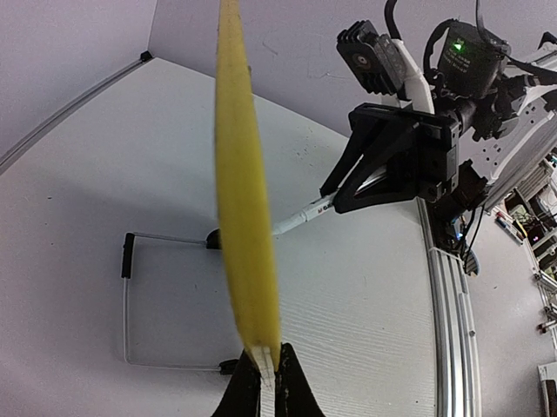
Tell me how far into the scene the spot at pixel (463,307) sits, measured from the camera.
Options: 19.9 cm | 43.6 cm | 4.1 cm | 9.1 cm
43.6 cm
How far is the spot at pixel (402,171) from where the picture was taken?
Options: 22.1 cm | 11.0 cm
22.1 cm
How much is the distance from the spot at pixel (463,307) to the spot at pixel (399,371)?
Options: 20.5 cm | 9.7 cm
20.5 cm
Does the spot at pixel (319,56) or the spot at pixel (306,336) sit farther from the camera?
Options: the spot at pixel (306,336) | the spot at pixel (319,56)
the spot at pixel (319,56)
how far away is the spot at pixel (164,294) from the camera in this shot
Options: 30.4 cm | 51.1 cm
30.4 cm
